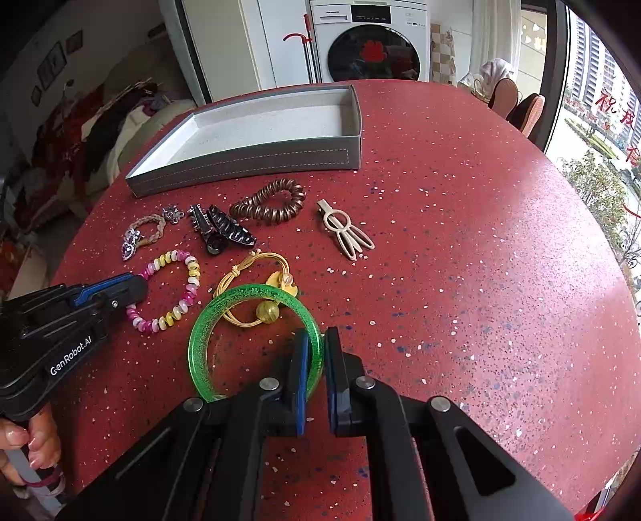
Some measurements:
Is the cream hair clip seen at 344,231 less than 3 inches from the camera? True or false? False
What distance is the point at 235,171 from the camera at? Roughly 9.0 inches
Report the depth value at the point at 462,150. Roughly 9.1 inches
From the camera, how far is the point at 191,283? Roughly 6.4 inches
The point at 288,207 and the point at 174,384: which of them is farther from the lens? The point at 288,207
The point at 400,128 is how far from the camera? Roughly 10.6 inches
